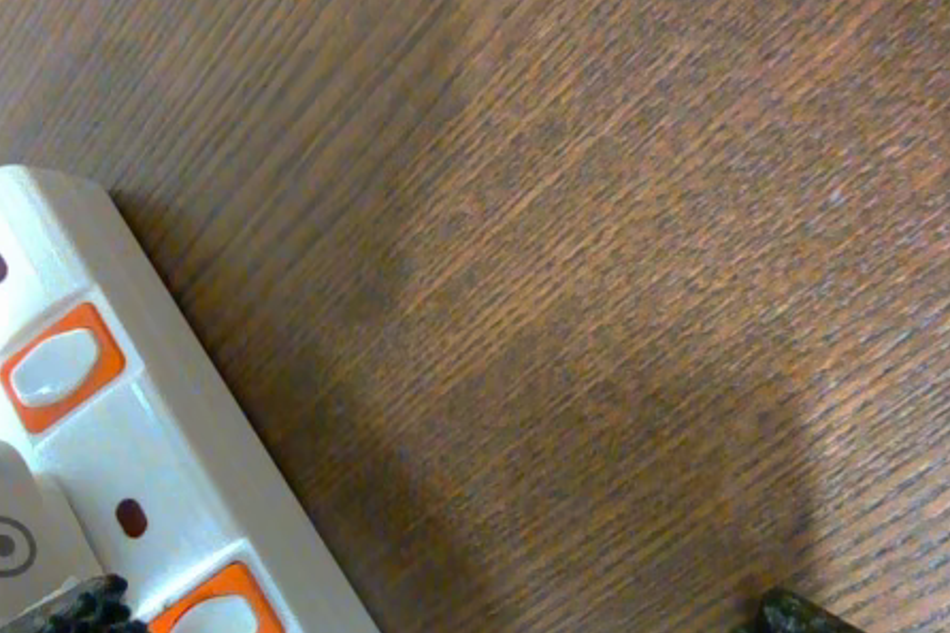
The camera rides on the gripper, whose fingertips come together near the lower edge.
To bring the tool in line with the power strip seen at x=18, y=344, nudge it left.
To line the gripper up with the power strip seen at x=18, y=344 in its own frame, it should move 8 centimetres to the left and 2 centimetres up.
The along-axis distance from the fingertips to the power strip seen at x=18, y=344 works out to 5 centimetres.
